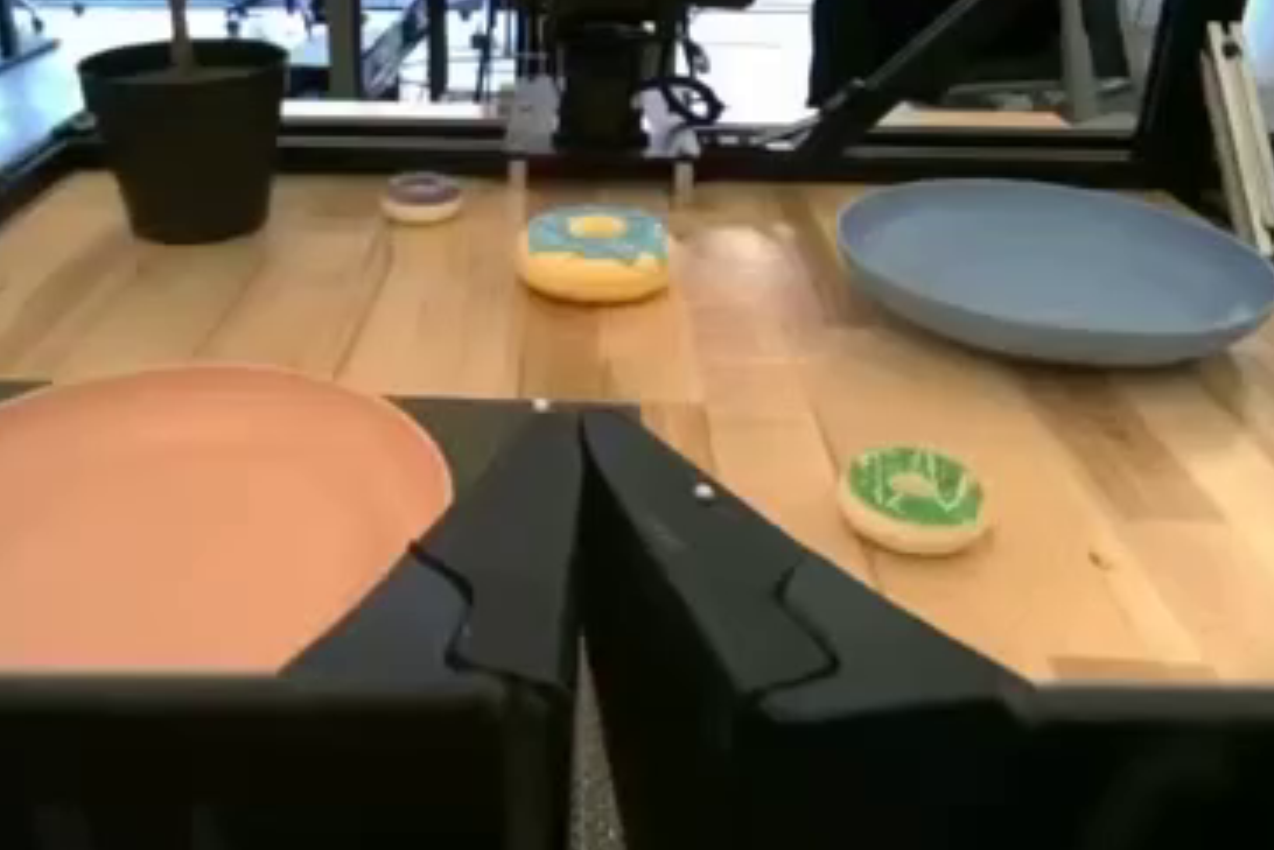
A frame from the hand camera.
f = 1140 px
Operator: the mint-iced donut located at (593, 246) how wide
Report lengths in centimeters. Answer in JSON.
Robot: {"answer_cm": 7}
Operator: Of the two, the pink plate and the mint-iced donut located at (593, 246), which one is farther back? Answer in JSON.
Robot: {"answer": "mint-iced donut"}
